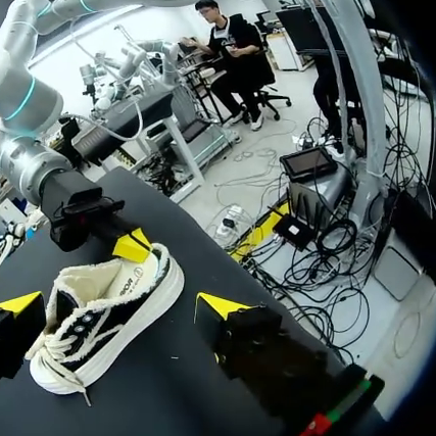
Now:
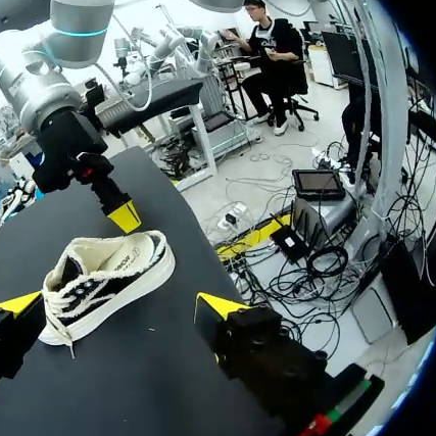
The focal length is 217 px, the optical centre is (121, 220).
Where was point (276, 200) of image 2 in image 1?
[269, 193]
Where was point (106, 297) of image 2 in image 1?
[113, 330]
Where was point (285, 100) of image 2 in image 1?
[255, 94]
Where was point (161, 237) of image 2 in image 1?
[162, 249]
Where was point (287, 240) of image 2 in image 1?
[291, 229]
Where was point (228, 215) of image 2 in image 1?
[225, 220]
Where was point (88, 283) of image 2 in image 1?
[87, 317]
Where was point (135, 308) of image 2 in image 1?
[150, 336]
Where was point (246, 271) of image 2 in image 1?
[257, 270]
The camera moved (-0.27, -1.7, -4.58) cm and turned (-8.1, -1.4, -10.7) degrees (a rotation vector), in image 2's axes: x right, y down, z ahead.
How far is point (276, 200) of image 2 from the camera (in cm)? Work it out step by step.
Same point in image 1: (269, 193)
Lens distortion: too large to triangulate
Depth ≈ 113.8 cm
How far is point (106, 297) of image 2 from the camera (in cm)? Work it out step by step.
Same point in image 1: (113, 330)
Lens distortion: too large to triangulate
Depth ≈ 27.7 cm
